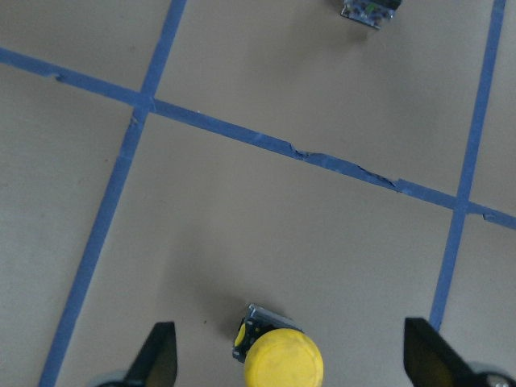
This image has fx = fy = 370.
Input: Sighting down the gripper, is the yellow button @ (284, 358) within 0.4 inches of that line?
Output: No.
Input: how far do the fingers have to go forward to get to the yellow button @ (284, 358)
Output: 2.2 centimetres.
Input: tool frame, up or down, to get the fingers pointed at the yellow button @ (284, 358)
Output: Down.
